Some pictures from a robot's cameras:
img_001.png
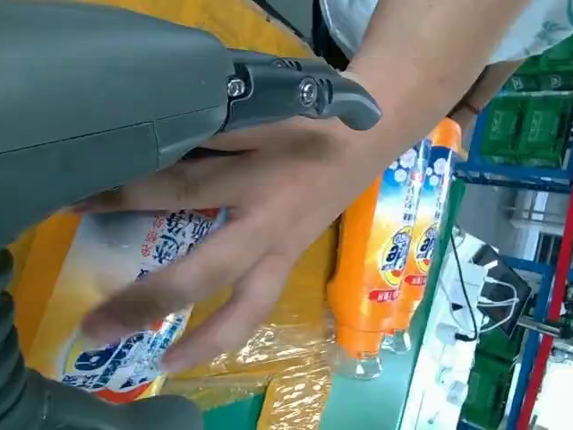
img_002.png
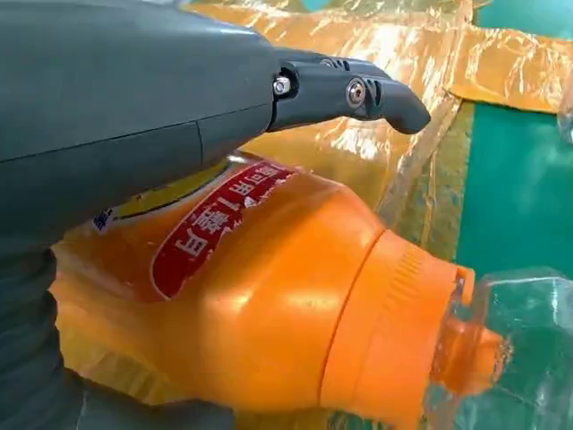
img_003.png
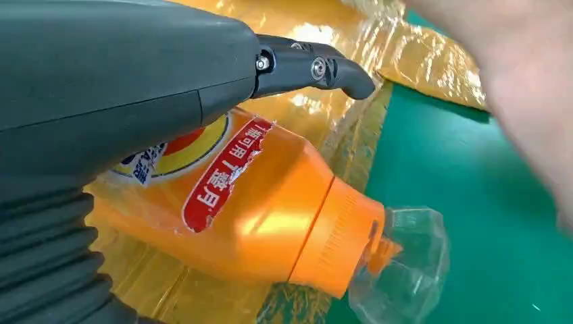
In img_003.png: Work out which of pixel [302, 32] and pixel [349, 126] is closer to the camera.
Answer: pixel [349, 126]
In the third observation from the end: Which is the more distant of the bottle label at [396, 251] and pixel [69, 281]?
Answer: bottle label at [396, 251]
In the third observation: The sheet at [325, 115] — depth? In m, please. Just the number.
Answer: 0.191
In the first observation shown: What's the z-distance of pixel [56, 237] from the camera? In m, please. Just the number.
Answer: 0.186
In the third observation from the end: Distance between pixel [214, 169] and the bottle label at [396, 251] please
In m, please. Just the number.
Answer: 0.260
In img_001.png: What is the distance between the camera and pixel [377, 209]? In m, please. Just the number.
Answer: 0.371
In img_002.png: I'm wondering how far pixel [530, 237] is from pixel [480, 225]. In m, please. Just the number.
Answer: 0.020
